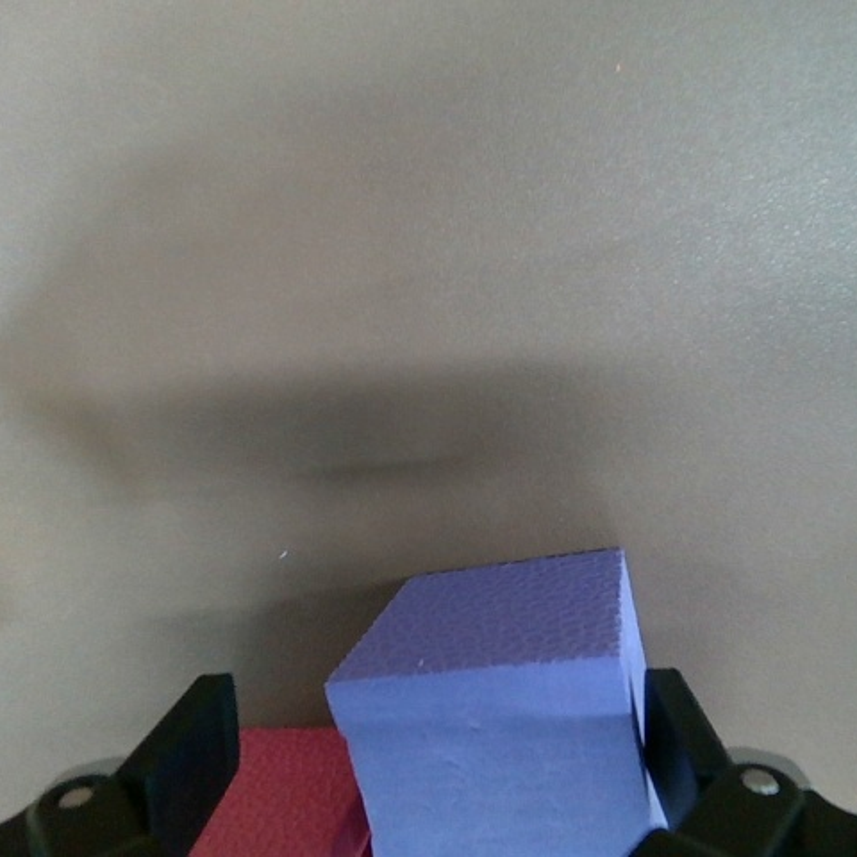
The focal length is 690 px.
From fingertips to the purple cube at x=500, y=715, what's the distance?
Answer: ~3.5 centimetres
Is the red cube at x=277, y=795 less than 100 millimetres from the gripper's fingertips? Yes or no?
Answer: yes
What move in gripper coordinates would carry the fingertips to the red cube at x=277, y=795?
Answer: 4.3 centimetres to the left, then 3.7 centimetres down, then 1.1 centimetres forward
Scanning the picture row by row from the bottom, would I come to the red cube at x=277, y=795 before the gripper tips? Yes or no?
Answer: yes
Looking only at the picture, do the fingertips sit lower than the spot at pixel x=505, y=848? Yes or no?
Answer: no
